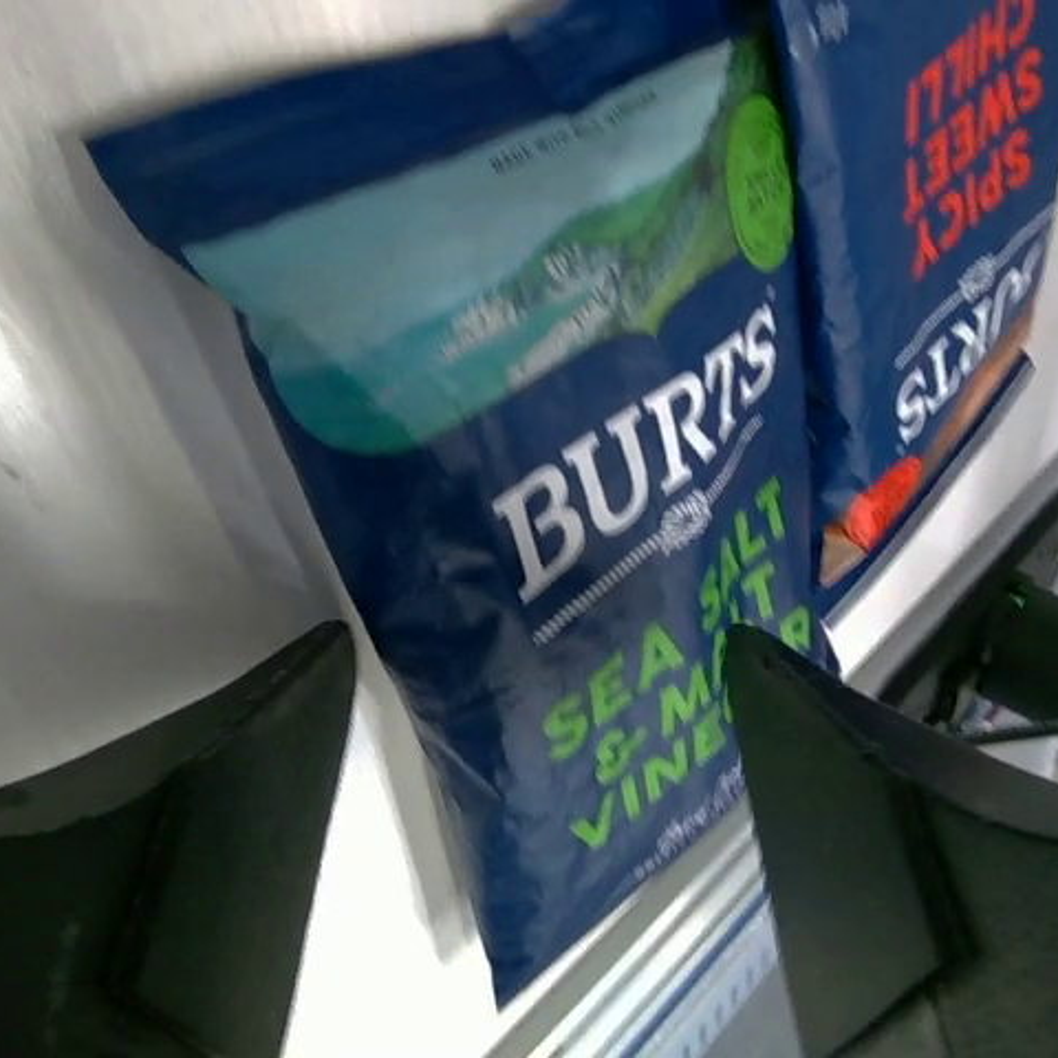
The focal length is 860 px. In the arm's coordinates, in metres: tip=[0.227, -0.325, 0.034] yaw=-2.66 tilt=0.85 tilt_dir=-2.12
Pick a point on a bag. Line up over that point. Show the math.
Bag: at (499, 258)
Going straight down, the gripper lands at: (543, 648)
Offset right in the picture ≈ -0.006 m
Offset up in the picture ≈ 0.065 m
Picture right, in the arm's axes = (cos(yaw), sin(yaw)) = (cos(-2.66), sin(-2.66)) = (-0.886, -0.463)
Picture up, in the arm's axes = (-sin(yaw), cos(yaw)) = (0.463, -0.886)
Move = offset right × picture right + offset up × picture up = -0.006 × (-0.886, -0.463) + 0.065 × (0.463, -0.886) = (0.035, -0.055) m
New position = tip + move = (0.227, -0.325) + (0.035, -0.055) = (0.262, -0.380) m
Distance to move = √(0.035² + (-0.055)²) = 0.065 m
Lined up before moving (within 0.02 m)? 0.065 ≥ 0.02, so no
